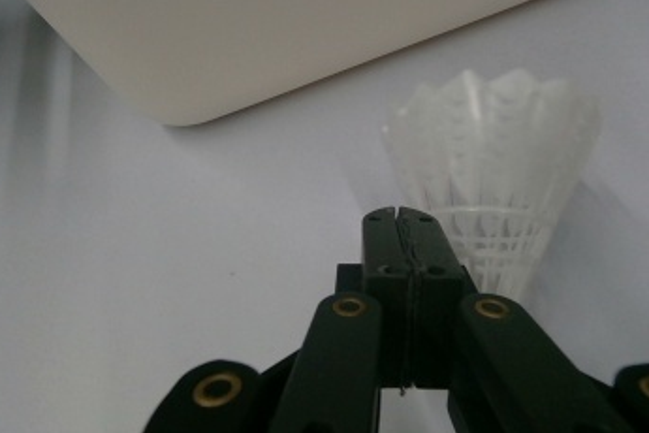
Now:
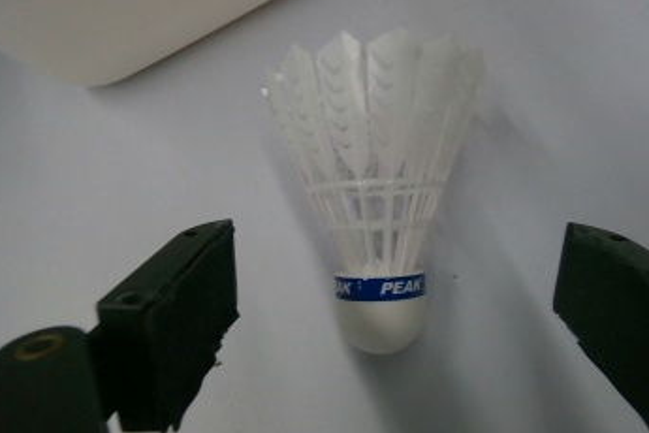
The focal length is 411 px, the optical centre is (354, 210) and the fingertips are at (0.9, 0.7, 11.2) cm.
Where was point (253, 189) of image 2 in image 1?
[330, 223]
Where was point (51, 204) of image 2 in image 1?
[116, 229]
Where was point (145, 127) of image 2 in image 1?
[220, 164]
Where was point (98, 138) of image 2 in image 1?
[172, 172]
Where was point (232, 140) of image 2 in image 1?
[309, 179]
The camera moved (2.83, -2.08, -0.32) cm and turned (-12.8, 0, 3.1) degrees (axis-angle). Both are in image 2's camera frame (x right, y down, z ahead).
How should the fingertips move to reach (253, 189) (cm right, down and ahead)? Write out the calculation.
In image 1: (330, 223)
Lens distortion: small
With the camera's turn undone = (330, 223) rotated by (12.8, 0, -3.1) degrees = (328, 132)
Shift in x = 328 - 253 = 75 px
Pixels from centre = 328 - 354 = -26 px
Depth = (focal length × move right - pixels from centre × move ahead) / shift = (411 × 2.83 - (-26) × (-0.32)) / 75 = (1163.13 - 8.32) / 75 = 1154.81 / 75 = 15.4 cm
Right of the camera = (x - centre x) × depth / focal length = (253 - 354) × 15.4 / 411 = -3.8 cm
Down from the camera = (y - centre y) × depth / focal length = (189 - 210) × 15.4 / 411 = -0.8 cm
Offset = (right, down, depth) - fingertips = (-3.8, -0.8, 15.4) - (0.9, 0.7, 11.2) = (-4.7, -1.5, 4.2) cm
Would the fingertips close on that exact spot? no
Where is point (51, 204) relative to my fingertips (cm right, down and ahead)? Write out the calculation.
In image 1: (116, 229)
Lens distortion: small
With the camera's turn undone = (116, 229) rotated by (12.8, 0, -3.1) degrees = (112, 150)
Shift in x = 112 - 51 = 61 px
Pixels from centre = 112 - 354 = -242 px
Depth = (focal length × move right - pixels from centre × move ahead) / shift = (411 × 2.83 - (-242) × (-0.32)) / 61 = (1163.13 - 77.44) / 61 = 1085.69 / 61 = 17.8 cm
Right of the camera ≈ -13.3 cm
Down from the camera ≈ -0.3 cm
Offset = (right, down, depth) - fingertips = (-13.3, -0.3, 17.8) - (0.9, 0.7, 11.2) = (-14.2, -1.0, 6.6) cm
Would the fingertips close on that exact spot? no
